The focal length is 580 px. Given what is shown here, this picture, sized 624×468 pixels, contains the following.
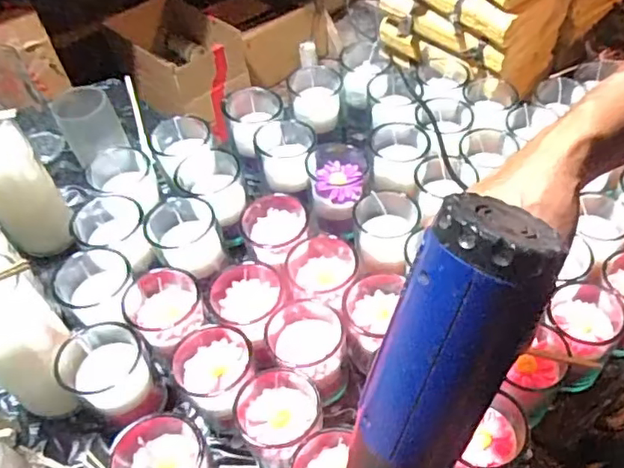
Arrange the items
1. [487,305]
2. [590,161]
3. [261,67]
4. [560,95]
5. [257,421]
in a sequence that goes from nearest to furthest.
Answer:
[487,305]
[590,161]
[257,421]
[560,95]
[261,67]

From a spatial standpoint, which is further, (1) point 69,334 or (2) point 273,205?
(2) point 273,205

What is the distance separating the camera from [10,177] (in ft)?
2.133

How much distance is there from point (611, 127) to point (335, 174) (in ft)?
1.210

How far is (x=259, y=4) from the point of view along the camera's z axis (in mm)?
1964

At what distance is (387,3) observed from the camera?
2.652ft

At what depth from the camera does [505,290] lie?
10.35 inches

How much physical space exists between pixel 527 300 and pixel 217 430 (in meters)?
0.384

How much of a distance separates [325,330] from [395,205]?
0.561 feet

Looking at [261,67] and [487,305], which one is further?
[261,67]

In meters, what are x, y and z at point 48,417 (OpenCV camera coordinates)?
(-0.249, 0.178, 0.586)

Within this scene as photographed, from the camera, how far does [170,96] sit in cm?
164.1

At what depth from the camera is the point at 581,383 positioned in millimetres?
530

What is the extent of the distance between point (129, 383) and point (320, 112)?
40.1 centimetres

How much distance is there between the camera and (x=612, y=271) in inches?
21.77

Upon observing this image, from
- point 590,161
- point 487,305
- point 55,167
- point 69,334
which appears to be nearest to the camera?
point 487,305

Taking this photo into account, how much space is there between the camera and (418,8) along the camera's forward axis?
775 millimetres

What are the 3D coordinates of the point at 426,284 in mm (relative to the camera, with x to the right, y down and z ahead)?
(58, 26, 284)

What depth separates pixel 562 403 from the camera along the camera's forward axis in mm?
523

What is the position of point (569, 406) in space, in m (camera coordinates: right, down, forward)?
(0.249, 0.168, 0.522)

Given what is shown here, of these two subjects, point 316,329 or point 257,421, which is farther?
point 316,329

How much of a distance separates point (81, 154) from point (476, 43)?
1.684 ft

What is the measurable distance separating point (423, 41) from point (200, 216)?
0.396 metres
